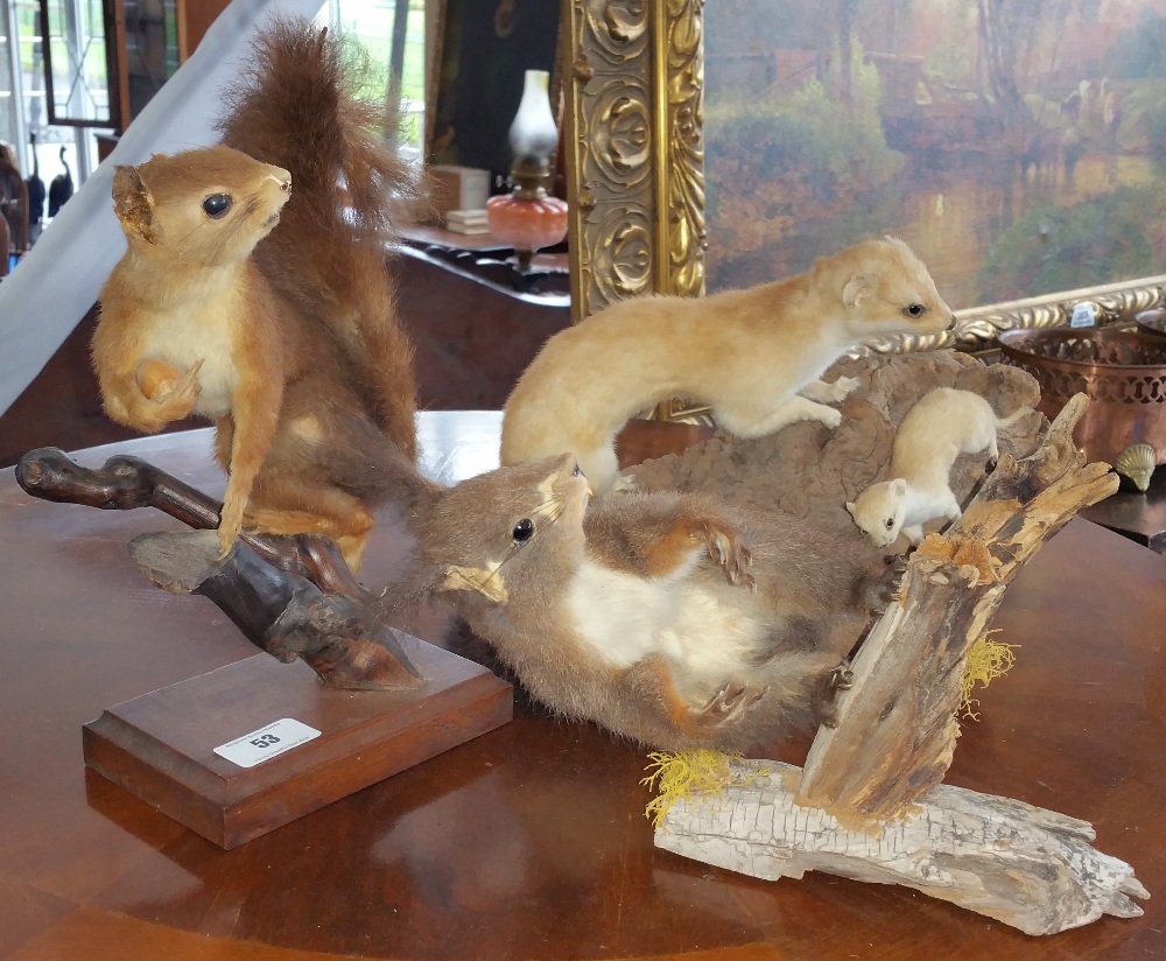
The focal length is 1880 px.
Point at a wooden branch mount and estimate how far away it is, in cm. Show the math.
Position in the image: (917, 735)
Edge pixels: (865, 879), (1080, 394)
Size in the image = √((1080 - 865)² + (879 - 394)²) = 531 px
Real size ≈ 19.0 cm
Depth = focal length · real size / size in the image = 1880 · 19.0 / 531 = 67.3 cm
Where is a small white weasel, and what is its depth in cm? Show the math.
Position in the image: (718, 356)
Edge pixels: (505, 422), (935, 289)
Size in the image = √((935 - 505)² + (422 - 289)²) = 450 px
Real size ≈ 20.8 cm
Depth = focal length · real size / size in the image = 1880 · 20.8 / 450 = 86.9 cm
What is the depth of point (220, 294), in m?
0.65
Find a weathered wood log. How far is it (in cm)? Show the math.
Position in the image: (911, 848)
Edge pixels: (669, 813), (1145, 890)
Size in the image = √((1145 - 669)² + (890 - 813)²) = 482 px
Real size ≈ 17.1 cm
Depth = focal length · real size / size in the image = 1880 · 17.1 / 482 = 66.7 cm
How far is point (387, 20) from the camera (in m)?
1.19
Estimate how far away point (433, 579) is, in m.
0.68
